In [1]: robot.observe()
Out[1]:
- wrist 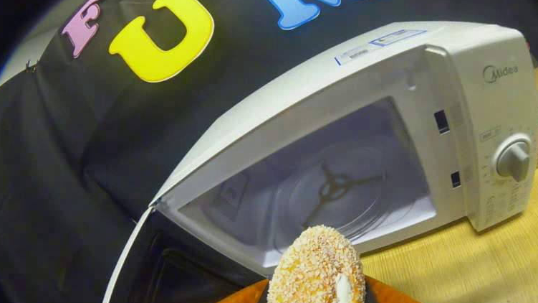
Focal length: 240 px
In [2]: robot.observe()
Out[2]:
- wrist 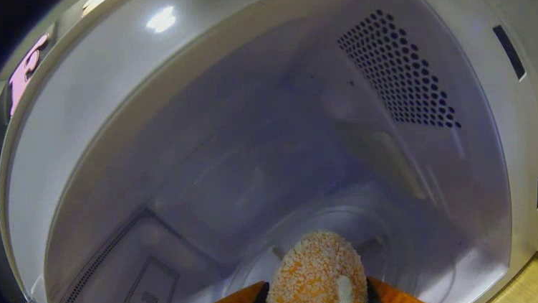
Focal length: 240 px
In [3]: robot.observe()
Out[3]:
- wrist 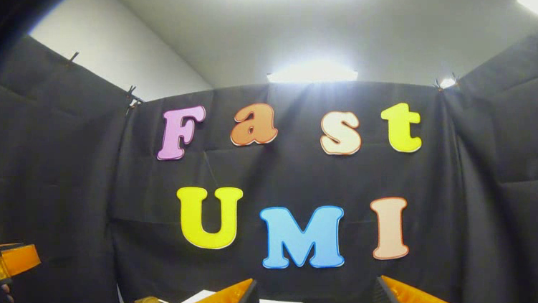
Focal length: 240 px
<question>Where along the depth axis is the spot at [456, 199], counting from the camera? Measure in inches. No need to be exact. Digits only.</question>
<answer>29</answer>
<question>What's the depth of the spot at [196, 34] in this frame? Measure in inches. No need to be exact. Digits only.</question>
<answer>90</answer>
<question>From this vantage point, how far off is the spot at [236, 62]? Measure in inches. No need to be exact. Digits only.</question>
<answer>110</answer>
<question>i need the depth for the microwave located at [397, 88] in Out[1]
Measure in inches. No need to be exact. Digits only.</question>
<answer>6</answer>
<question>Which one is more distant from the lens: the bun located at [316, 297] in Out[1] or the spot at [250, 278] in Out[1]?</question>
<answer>spot at [250, 278] in Out[1]</answer>
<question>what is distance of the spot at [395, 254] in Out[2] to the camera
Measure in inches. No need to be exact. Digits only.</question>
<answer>6</answer>
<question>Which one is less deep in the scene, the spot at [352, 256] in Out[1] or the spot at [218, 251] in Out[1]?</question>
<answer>spot at [352, 256] in Out[1]</answer>
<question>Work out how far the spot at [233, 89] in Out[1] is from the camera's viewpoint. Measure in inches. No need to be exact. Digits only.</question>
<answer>23</answer>
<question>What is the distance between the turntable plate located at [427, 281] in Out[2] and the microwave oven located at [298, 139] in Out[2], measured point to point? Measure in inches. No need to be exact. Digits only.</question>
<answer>9</answer>
